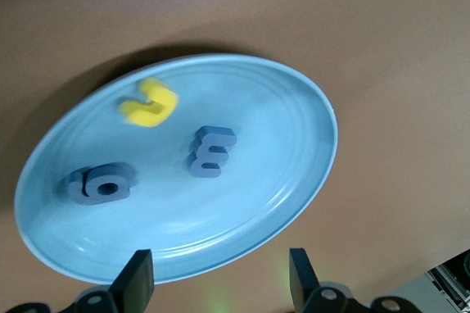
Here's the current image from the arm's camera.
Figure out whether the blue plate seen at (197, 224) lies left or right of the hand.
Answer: left
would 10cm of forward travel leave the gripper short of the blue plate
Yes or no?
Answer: no
